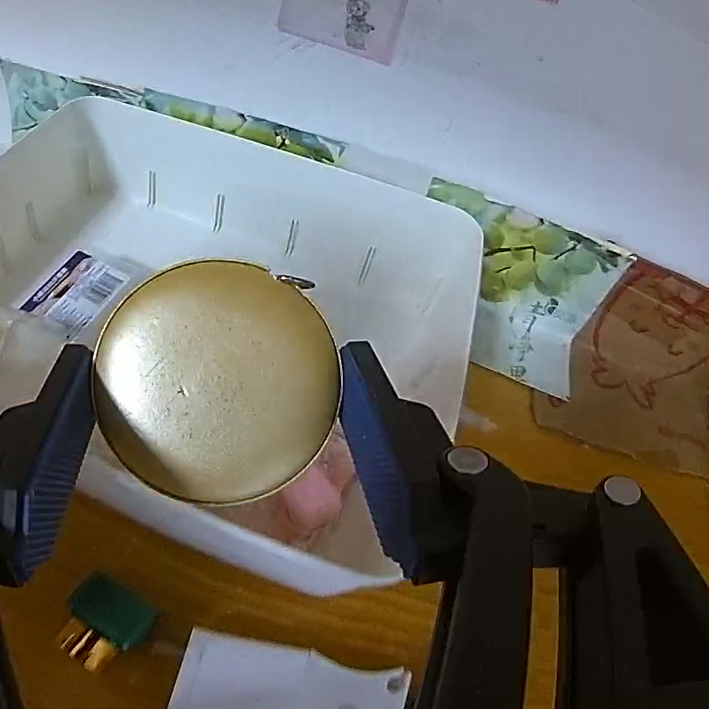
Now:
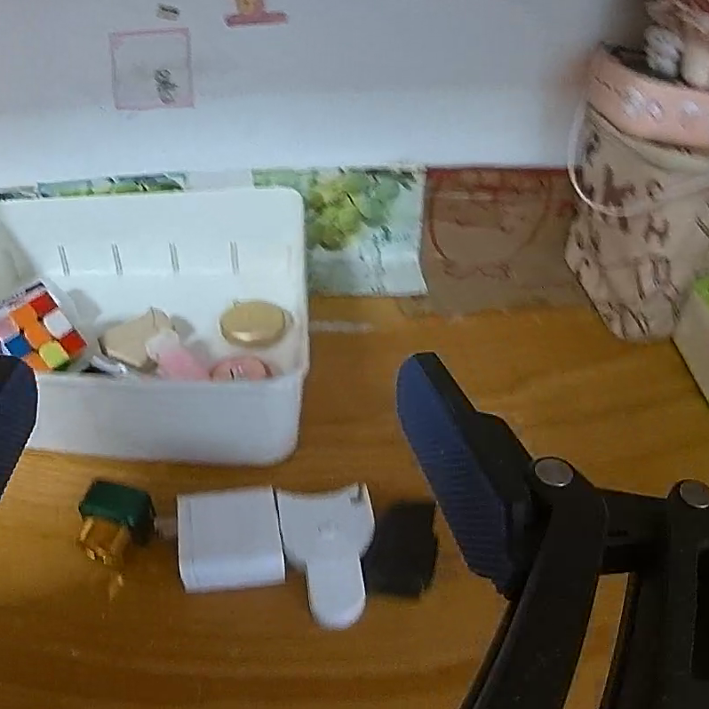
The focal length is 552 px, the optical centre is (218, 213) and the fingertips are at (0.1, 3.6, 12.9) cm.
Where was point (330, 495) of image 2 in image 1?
[370, 674]
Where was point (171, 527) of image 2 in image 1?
[174, 658]
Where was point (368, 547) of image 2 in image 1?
out of view
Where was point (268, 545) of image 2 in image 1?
out of view
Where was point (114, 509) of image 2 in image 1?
[108, 621]
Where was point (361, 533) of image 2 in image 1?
out of view
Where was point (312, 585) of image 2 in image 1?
out of view
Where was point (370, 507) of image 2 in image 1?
[404, 698]
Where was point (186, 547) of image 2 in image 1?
[182, 692]
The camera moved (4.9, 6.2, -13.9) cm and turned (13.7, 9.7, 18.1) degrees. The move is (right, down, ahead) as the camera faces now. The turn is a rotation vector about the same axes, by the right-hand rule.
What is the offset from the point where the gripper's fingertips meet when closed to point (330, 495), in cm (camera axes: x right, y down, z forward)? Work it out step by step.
Same point in image 1: (370, 674)
Lens distortion: too large to triangulate
Depth by eye ≈ 28.6 cm
Right of the camera ≈ 6.5 cm
Down from the camera ≈ 16.4 cm
Offset = (right, down, depth) − fingertips = (6.5, 16.4, 28.6) − (0.1, 3.6, 12.9) = (6.4, 12.8, 15.7) cm
Between the fingers? no
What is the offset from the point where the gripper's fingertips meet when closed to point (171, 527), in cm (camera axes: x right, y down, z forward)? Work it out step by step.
Same point in image 1: (174, 658)
Lens distortion: too large to triangulate
Depth by eye ≈ 28.9 cm
Right of the camera ≈ -2.8 cm
Down from the camera ≈ 18.7 cm
Offset = (right, down, depth) − fingertips = (-2.8, 18.7, 28.9) − (0.1, 3.6, 12.9) = (-2.9, 15.1, 16.0) cm
Between the fingers? no
